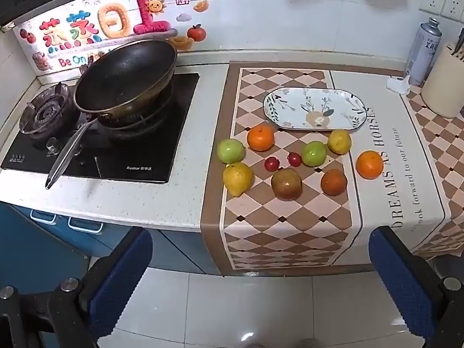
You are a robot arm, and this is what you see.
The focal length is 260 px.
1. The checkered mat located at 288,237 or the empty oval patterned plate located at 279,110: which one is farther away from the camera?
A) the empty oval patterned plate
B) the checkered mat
A
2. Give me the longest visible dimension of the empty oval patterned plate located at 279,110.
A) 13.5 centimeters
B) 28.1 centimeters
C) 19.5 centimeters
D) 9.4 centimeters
B
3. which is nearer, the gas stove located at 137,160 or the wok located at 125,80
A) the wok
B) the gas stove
B
